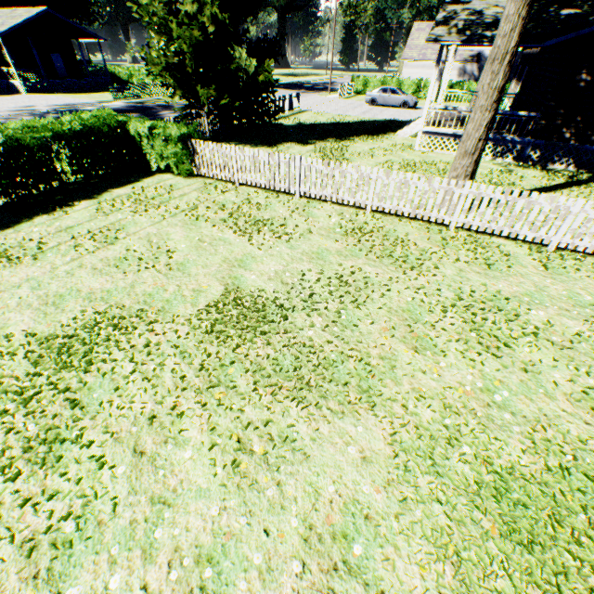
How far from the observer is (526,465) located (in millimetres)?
3689

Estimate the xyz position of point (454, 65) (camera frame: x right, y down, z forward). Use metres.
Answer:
(22.28, -32.80, 42.06)

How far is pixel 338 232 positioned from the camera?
27.9ft

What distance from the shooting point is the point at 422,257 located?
297 inches

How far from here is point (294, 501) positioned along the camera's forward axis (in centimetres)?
339

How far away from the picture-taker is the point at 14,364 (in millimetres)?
4754

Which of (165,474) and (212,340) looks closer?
(165,474)

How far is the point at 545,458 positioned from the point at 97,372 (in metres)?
6.41

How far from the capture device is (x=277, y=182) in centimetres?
1034

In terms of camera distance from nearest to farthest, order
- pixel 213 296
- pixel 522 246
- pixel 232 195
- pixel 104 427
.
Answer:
pixel 104 427, pixel 213 296, pixel 522 246, pixel 232 195

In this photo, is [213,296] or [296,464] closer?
[296,464]

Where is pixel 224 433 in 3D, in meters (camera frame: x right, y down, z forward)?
(-0.97, 1.83, 3.97)

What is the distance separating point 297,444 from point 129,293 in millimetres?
4628

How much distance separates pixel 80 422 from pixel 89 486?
0.99 metres

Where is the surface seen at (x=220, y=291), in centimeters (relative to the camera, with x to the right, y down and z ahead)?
(-162, -11, 630)

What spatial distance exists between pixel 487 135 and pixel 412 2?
85118 millimetres

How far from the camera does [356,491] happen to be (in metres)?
3.48

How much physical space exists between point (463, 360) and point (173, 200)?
959 cm

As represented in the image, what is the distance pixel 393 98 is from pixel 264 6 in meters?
78.7

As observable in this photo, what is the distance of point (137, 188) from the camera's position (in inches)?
424

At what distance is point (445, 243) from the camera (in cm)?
814

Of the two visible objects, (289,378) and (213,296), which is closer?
(289,378)

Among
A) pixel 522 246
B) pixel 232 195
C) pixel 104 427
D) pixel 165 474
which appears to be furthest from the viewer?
pixel 232 195
